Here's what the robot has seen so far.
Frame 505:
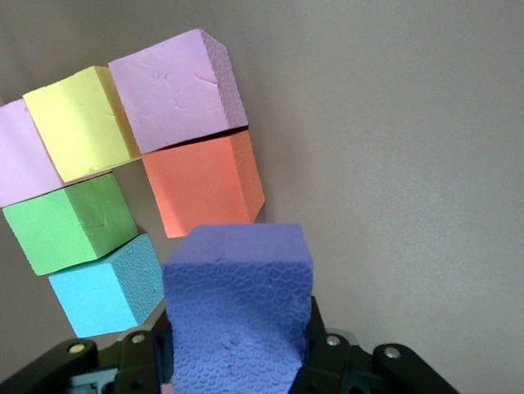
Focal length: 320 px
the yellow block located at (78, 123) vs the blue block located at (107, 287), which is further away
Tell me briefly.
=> The blue block is the more distant one.
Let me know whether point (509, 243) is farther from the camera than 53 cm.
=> no
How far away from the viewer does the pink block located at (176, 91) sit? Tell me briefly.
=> Close to 19.1 cm.
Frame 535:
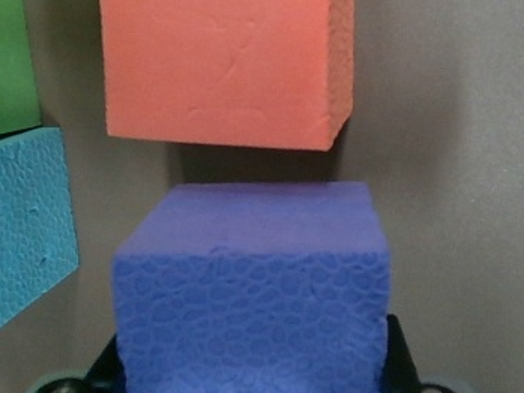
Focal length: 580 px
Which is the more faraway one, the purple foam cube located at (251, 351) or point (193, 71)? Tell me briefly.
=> The more distant is point (193, 71).
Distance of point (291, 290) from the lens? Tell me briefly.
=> The camera is 12.5 cm from point (291, 290).
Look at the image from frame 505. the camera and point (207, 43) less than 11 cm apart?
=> no
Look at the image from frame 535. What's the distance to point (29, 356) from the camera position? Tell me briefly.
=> Looks like 26.8 cm.
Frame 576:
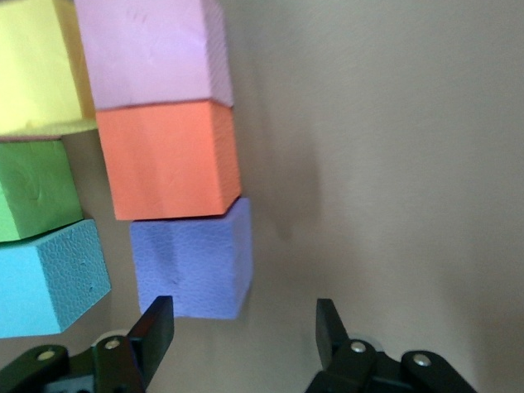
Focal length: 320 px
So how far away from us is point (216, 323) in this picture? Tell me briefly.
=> 24.6 cm.
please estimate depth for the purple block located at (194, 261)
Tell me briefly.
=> About 17.3 cm.
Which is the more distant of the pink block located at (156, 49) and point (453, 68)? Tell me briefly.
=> Point (453, 68), I'd say.
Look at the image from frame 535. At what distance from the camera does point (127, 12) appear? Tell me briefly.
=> Roughly 14.9 cm from the viewpoint.
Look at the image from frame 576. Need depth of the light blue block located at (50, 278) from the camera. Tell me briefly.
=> Maybe 19.5 cm.
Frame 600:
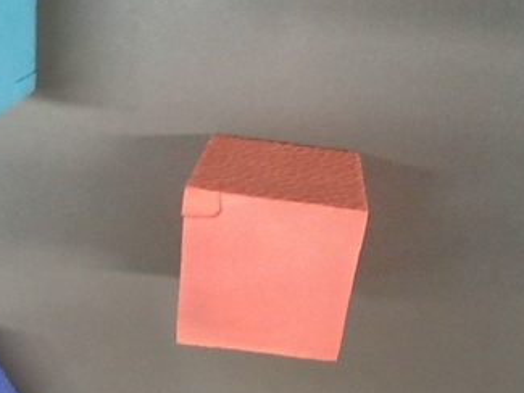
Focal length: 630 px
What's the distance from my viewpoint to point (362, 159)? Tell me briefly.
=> The camera is 25.6 cm from point (362, 159).
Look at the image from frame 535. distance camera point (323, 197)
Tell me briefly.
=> About 16.4 cm from the camera.
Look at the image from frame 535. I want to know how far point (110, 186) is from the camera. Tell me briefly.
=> Looks like 23.3 cm.
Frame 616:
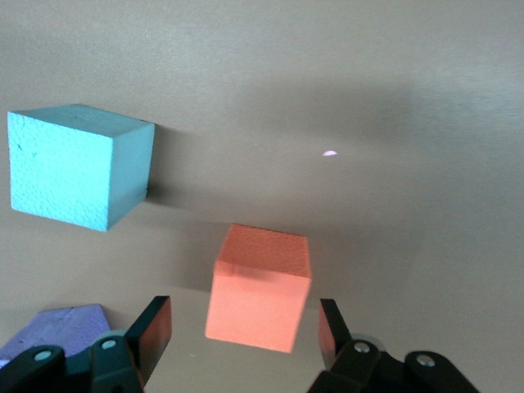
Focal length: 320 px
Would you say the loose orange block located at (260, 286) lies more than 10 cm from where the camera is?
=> yes
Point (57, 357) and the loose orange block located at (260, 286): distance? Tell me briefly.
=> roughly 11.8 cm
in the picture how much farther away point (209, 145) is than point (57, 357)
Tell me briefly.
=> 13.0 cm.
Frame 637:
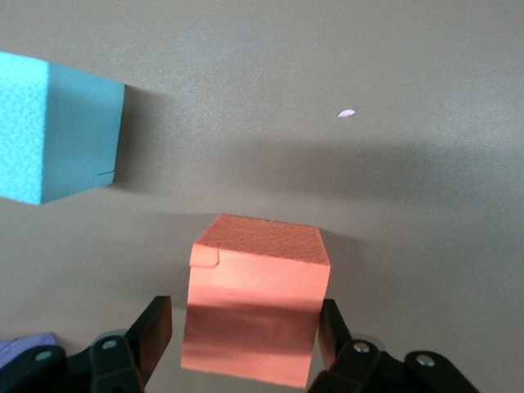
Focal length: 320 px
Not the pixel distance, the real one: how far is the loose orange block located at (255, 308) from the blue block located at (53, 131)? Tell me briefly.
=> The distance is about 11.5 cm.
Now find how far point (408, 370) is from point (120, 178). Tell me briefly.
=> roughly 17.6 cm
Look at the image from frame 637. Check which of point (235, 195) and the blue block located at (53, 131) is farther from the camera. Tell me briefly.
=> That's point (235, 195).
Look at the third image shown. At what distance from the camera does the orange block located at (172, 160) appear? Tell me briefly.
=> Estimated at 16.7 cm.
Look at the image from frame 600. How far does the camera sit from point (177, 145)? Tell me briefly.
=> 26.1 cm, roughly.
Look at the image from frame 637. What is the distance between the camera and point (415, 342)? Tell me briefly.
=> Point (415, 342) sits about 20.2 cm away.
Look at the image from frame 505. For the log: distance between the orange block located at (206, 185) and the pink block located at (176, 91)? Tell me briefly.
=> It's about 5.9 cm.
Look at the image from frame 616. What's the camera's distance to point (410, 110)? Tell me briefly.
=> I'd say 21.3 cm.
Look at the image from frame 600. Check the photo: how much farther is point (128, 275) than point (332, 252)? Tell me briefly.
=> Roughly 8.0 cm farther from the camera.
